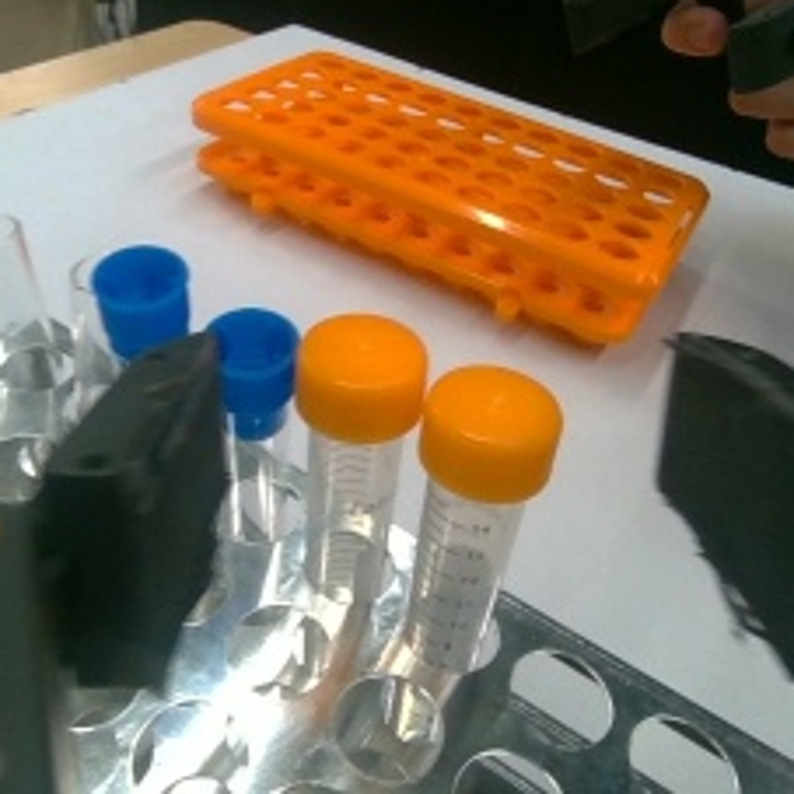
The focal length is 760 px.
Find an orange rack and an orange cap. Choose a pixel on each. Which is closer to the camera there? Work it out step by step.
Orange rack: at (543, 222), depth ≈ 33.1 cm
Orange cap: at (365, 358), depth ≈ 11.7 cm
Depths: 11.7 < 33.1
Closer: orange cap
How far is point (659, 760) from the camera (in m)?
0.206
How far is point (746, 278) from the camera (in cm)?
40.7
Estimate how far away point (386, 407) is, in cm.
11.6
